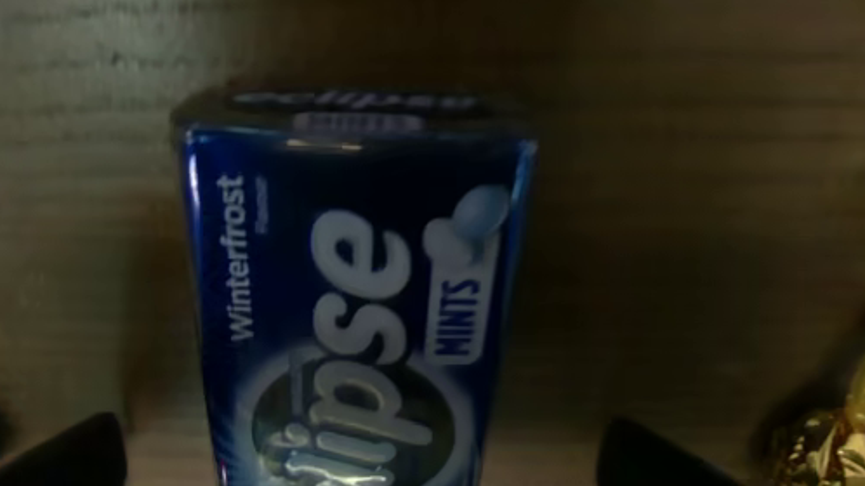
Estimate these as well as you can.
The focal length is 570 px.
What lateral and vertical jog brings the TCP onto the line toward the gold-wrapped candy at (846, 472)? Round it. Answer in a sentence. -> The lateral and vertical move bringing the gripper in line with the gold-wrapped candy at (846, 472) is 8 centimeters to the right and 0 centimeters down.
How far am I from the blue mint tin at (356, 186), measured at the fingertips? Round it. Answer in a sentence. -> The straight-line distance between the gripper tips and the blue mint tin is 5 centimeters.
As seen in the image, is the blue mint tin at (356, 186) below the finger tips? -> No.
